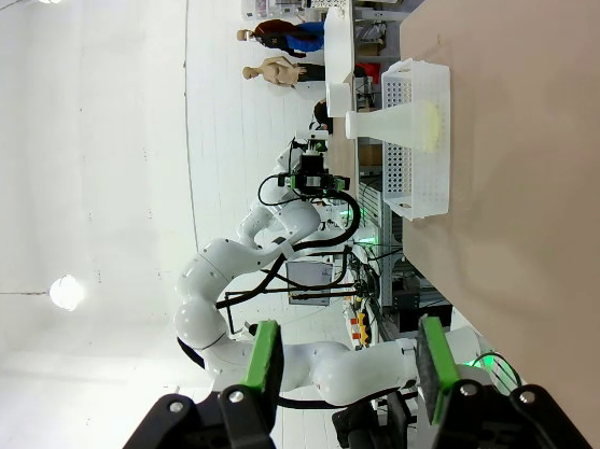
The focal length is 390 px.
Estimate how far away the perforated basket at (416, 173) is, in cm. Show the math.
Actual size ≈ 27.2 cm
Edges: (416, 61), (416, 218)
Apparent size = 218 − 61 = 157 px
Distance from the camera = focal length × actual size / apparent size = 390 × 27.2 / 157 = 67.6 cm
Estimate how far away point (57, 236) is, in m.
3.849
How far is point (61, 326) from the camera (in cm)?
400.8
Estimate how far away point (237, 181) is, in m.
4.250
